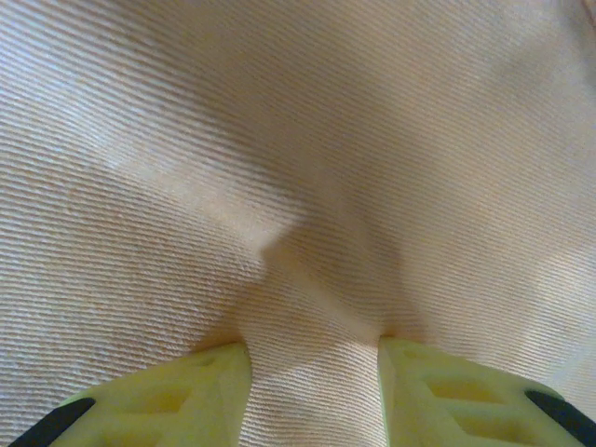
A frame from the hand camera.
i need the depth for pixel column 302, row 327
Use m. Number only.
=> 0.09
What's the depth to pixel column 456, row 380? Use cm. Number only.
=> 7
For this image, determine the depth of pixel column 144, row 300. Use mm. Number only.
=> 82
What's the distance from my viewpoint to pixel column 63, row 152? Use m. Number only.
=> 0.07
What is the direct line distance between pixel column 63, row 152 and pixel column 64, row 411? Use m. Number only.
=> 0.05
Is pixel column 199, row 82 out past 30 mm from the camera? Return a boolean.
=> True
